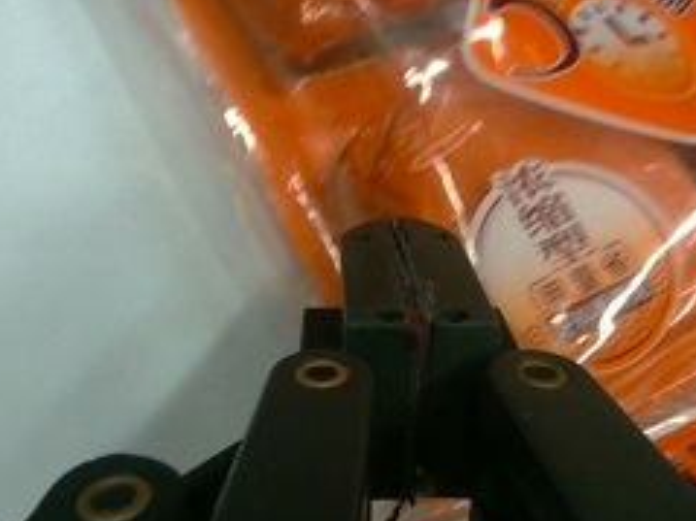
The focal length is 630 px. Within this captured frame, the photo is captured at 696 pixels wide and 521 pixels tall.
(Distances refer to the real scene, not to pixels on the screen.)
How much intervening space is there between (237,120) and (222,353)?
43 millimetres

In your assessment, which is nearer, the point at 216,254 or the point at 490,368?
the point at 490,368

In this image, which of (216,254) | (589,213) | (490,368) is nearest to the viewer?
(490,368)

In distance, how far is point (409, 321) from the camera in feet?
0.24

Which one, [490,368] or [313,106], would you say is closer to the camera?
[490,368]

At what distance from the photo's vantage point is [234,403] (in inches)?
4.38

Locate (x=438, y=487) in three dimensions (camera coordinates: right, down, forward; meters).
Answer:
(0.011, 0.027, 0.076)

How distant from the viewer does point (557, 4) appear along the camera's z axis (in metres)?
0.11

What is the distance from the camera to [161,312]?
115 mm

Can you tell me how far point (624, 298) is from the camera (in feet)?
0.32

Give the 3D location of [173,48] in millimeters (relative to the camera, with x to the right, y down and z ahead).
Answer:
(-38, -47, 137)

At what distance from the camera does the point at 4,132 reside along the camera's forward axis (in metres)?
0.12

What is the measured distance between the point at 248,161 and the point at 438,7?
4.3 cm

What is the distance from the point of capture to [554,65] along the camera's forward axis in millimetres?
108

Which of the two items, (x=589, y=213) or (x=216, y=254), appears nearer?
(x=589, y=213)

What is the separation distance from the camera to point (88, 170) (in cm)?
12.4

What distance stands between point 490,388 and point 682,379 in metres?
0.05

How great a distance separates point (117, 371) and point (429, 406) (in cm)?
6.2

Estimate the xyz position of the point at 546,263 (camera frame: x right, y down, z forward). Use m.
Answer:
(0.030, 0.000, 0.097)

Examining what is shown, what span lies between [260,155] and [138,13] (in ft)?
0.19

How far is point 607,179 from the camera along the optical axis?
0.336 ft

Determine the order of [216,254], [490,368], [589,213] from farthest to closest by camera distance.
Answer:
[216,254]
[589,213]
[490,368]
